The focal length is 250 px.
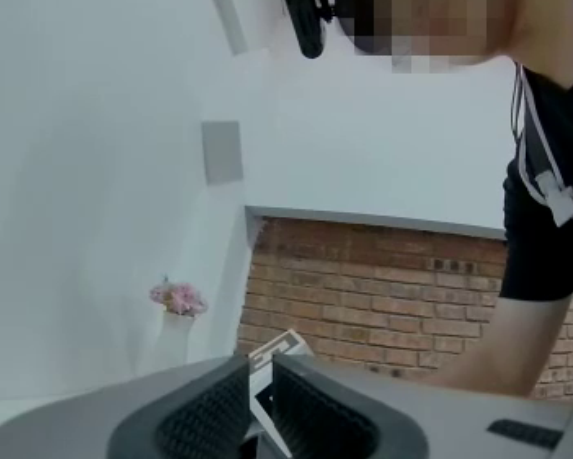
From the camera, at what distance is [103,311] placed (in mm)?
463

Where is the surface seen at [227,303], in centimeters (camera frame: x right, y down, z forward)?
(-19.9, 25.3, 80.3)

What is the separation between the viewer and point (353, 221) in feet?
2.894

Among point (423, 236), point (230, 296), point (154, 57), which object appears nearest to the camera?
point (154, 57)

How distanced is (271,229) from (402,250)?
529 millimetres

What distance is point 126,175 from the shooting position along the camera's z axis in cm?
51.9

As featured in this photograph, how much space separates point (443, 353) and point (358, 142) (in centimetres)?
85.0

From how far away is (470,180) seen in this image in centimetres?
83.2

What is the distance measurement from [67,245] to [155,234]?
27.3cm

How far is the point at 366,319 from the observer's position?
840 mm

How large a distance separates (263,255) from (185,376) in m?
0.909

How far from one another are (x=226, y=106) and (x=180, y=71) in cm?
21.2

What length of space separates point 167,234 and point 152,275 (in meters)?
0.132

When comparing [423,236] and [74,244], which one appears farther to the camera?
[423,236]

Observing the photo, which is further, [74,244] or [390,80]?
[390,80]

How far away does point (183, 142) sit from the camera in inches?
28.85

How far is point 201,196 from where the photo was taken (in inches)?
33.96

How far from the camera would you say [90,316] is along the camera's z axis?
42.5cm

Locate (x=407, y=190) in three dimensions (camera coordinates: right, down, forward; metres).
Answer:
(0.435, -0.143, 0.850)

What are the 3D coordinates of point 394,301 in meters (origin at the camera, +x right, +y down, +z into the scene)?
(0.397, 0.258, 0.851)

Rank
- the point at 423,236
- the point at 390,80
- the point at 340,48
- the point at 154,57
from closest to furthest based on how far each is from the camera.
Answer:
the point at 154,57 → the point at 423,236 → the point at 390,80 → the point at 340,48

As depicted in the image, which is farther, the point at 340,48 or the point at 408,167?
the point at 340,48

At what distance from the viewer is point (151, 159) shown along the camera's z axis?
59.6 cm
